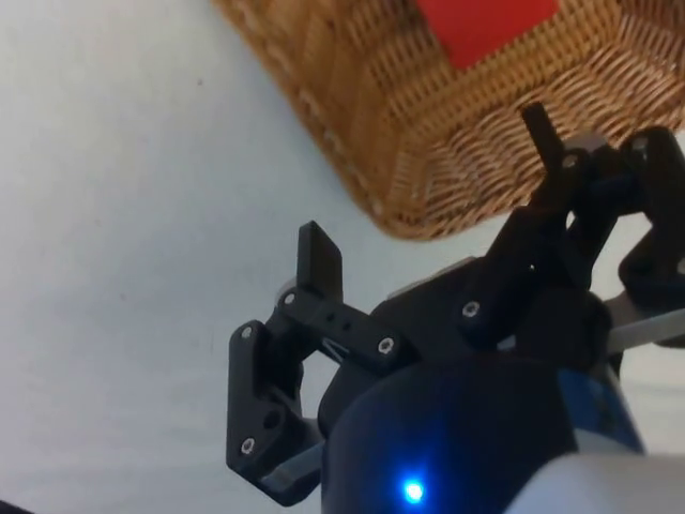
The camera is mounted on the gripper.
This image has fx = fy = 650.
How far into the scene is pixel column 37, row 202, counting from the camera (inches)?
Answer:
About 15.6 inches from the camera.
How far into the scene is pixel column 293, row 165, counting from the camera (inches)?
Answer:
About 15.7 inches from the camera.
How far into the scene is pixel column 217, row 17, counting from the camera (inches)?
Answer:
About 13.0 inches from the camera.
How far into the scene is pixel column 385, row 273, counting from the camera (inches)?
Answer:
About 18.8 inches from the camera.
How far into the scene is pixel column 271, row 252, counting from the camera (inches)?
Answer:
About 17.7 inches from the camera.
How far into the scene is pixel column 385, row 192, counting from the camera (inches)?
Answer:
About 13.9 inches from the camera.
